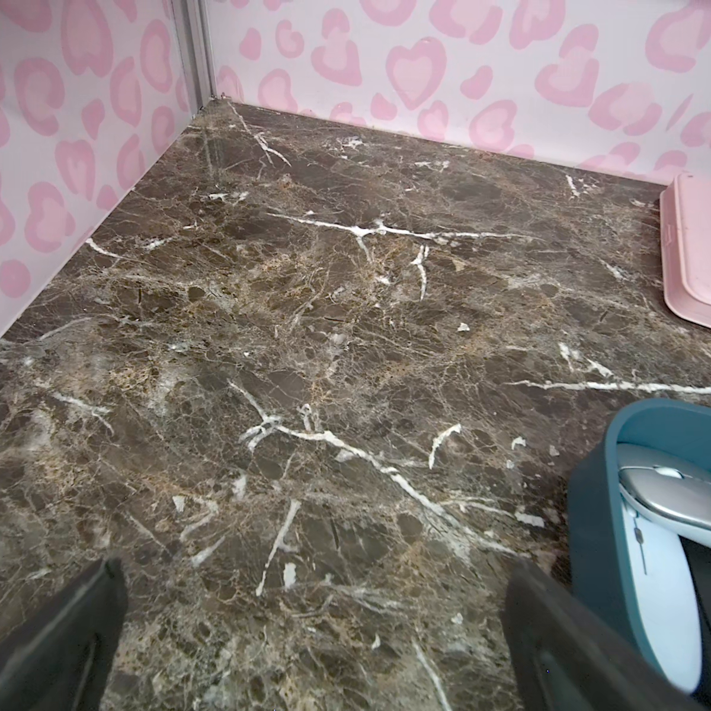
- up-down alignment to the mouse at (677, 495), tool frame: Down: 0.079 m.
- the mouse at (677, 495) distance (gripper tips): 0.244 m.
